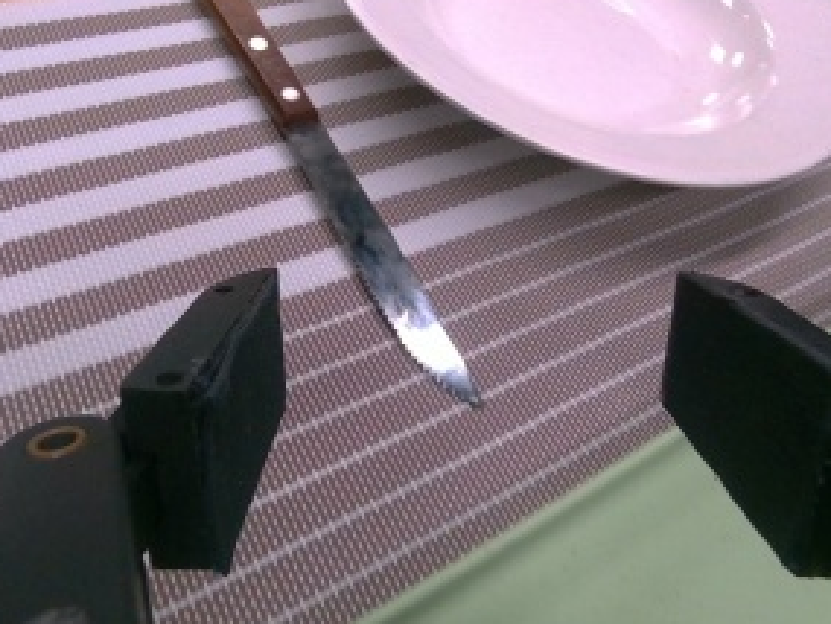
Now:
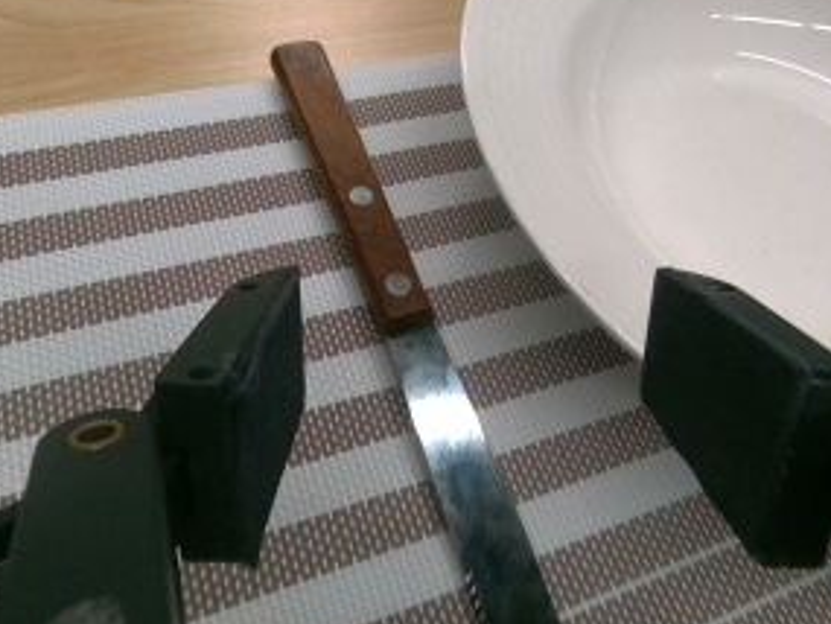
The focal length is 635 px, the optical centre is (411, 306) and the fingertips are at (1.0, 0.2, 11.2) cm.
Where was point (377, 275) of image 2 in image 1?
[275, 89]
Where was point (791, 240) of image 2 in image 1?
[571, 65]
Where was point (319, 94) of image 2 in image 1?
out of view
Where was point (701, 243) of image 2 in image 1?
[511, 69]
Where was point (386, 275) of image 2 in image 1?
[282, 89]
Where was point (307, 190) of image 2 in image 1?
[218, 52]
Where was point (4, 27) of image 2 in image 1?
out of view
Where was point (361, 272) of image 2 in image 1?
[262, 93]
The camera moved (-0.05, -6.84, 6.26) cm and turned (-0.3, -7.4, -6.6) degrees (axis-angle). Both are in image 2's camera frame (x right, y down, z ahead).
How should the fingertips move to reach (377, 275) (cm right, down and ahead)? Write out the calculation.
Match in image 1: (275, 89)
Lens distortion: small
Without the rotation = (275, 89) rotated by (0.3, 7.4, 6.6) degrees = (384, 80)
Shift in y = 80 - 275 = -195 px
Pixels from centre = 80 - 306 = -226 px
Depth = (focal length * move down - pixels from centre * move ahead) / shift = (635 * (-6.84) - (-226) * 6.26) / (-195) = (-4343.4 - (-1414.76)) / (-195) = -2928.64 / (-195) = 15.0 cm
Right of the camera = (x - centre x) * depth / focal length = (377 - 411) * 15.0 / 635 = -0.8 cm
Down from the camera = (y - centre y) * depth / focal length = (275 - 306) * 15.0 / 635 = -0.7 cm
Offset = (right, down, depth) - fingertips = (-0.8, -0.7, 15.0) - (1.0, 0.2, 11.2) = (-1.8, -0.9, 3.8) cm
Between the fingers? no
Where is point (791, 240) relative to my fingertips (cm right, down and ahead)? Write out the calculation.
Match in image 1: (571, 65)
Lens distortion: small
Without the rotation = (571, 65) rotated by (0.3, 7.4, 6.6) degrees = (691, 76)
Shift in y = 76 - 240 = -164 px
Pixels from centre = 76 - 306 = -230 px
Depth = (focal length * move down - pixels from centre * move ahead) / shift = (635 * (-6.84) - (-230) * 6.26) / (-164) = (-4343.4 - (-1439.8)) / (-164) = -2903.6 / (-164) = 17.7 cm
Right of the camera = (x - centre x) * depth / focal length = (791 - 411) * 17.7 / 635 = 10.6 cm
Down from the camera = (y - centre y) * depth / focal length = (240 - 306) * 17.7 / 635 = -1.8 cm
Offset = (right, down, depth) - fingertips = (10.6, -1.8, 17.7) - (1.0, 0.2, 11.2) = (9.6, -2.0, 6.5) cm
Between the fingers? no
